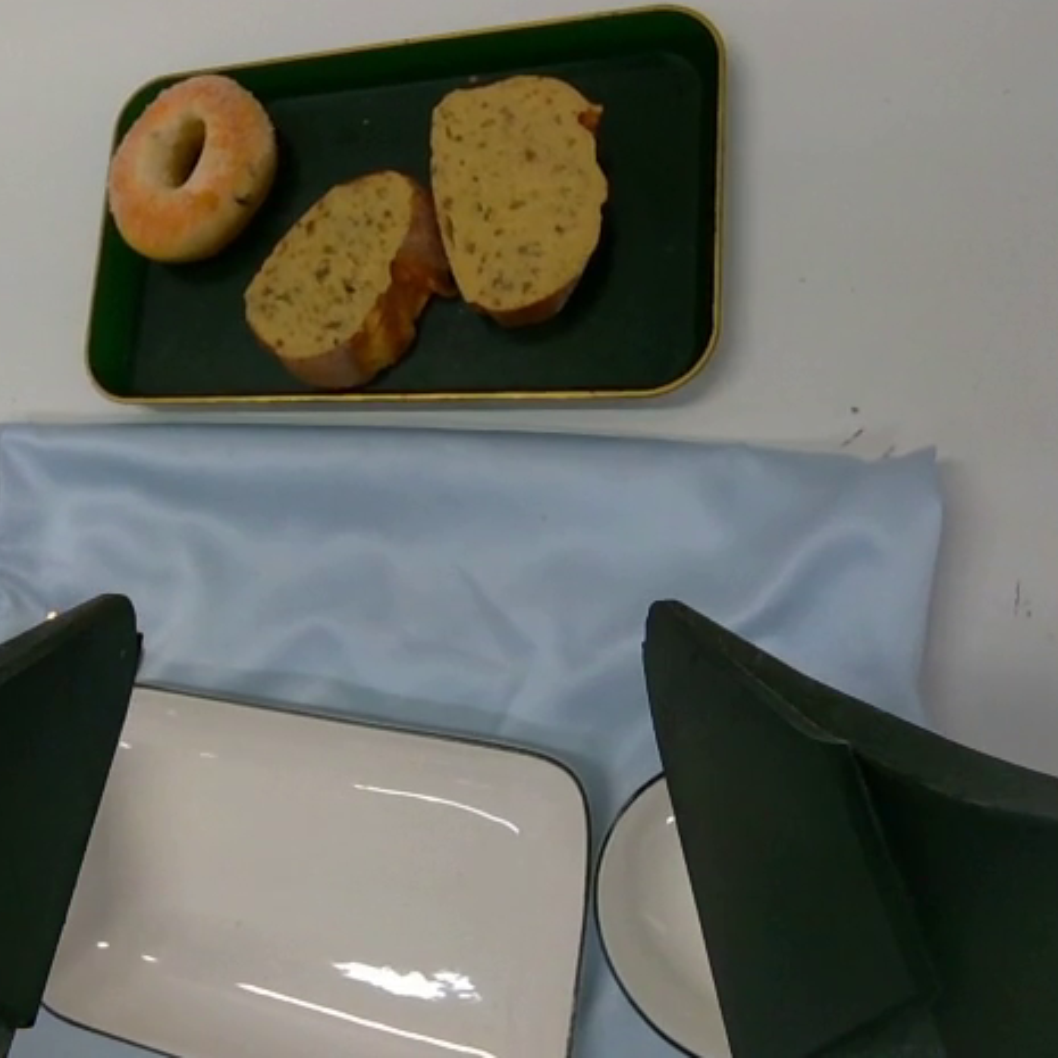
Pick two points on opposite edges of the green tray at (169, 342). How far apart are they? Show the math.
Physical size: about 17.8 cm
Opposite edges: (403, 43), (408, 398)
Size in the image = sqrt((408 - 403)^2 + (398 - 43)^2) = 355 px
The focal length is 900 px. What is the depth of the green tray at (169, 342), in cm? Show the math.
Depth = focal length * physical size / size in the image = 900 * 17.8 / 355 = 45.1 cm
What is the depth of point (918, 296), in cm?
36.3
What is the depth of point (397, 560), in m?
0.409
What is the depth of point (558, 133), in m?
0.393
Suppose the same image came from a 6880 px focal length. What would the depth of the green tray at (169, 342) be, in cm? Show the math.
Depth = focal length * physical size / size in the image = 6880 * 17.8 / 355 = 345.0 cm
